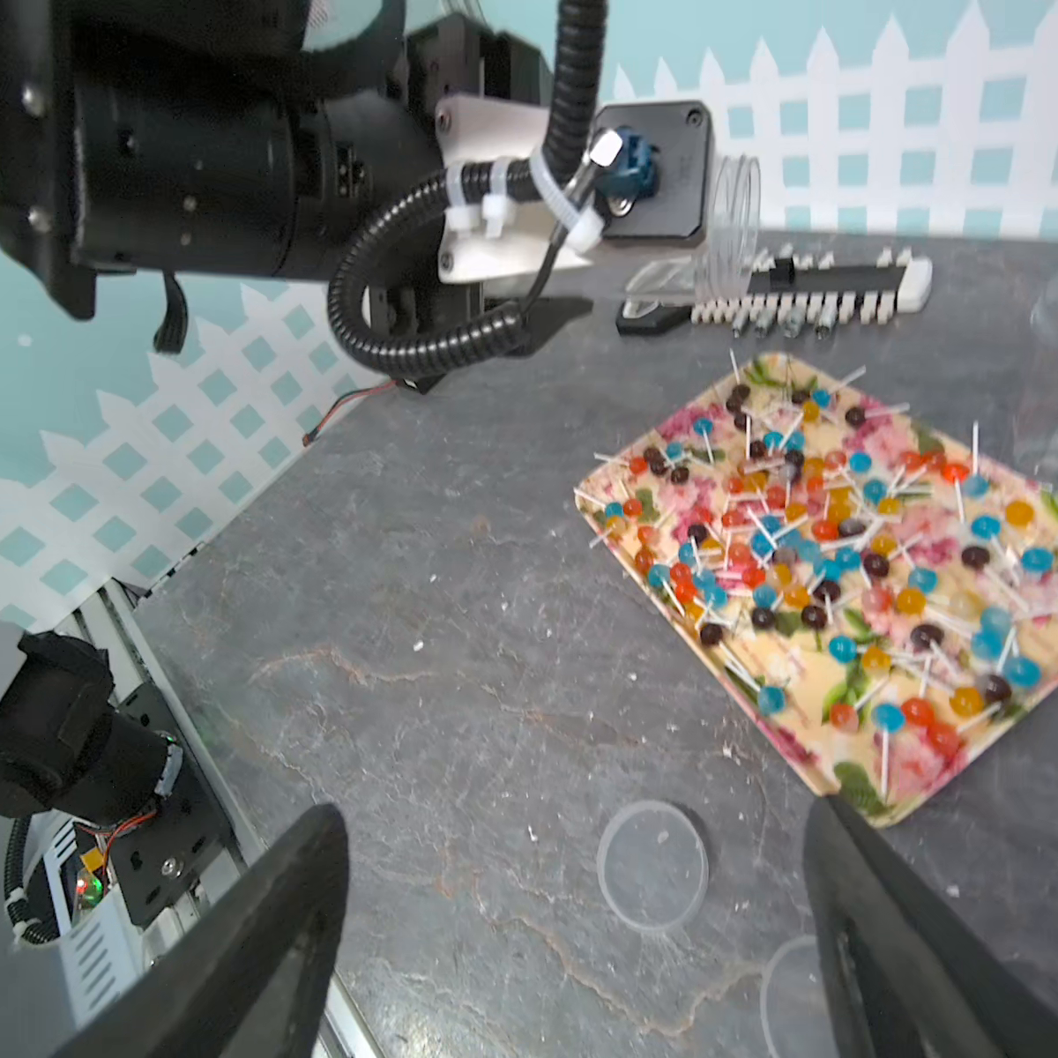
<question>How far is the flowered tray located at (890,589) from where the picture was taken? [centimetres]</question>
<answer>34.8 cm</answer>
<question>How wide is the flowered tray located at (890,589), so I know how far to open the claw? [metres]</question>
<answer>0.215 m</answer>
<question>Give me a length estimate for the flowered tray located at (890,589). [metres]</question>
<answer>0.305 m</answer>
